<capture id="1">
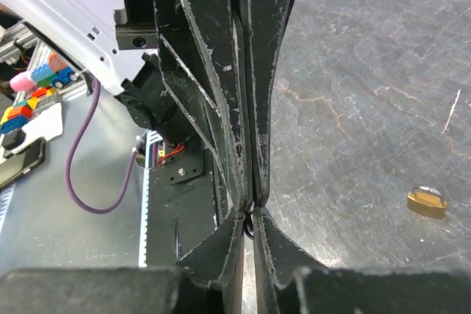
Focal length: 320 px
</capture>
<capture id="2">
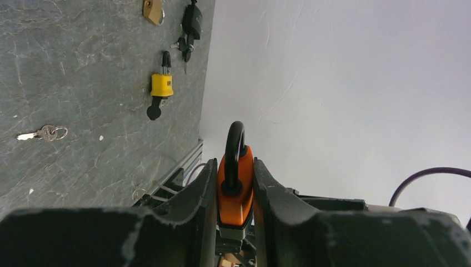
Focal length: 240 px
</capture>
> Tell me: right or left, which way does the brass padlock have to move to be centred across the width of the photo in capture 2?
right
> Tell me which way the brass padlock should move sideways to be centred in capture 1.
left
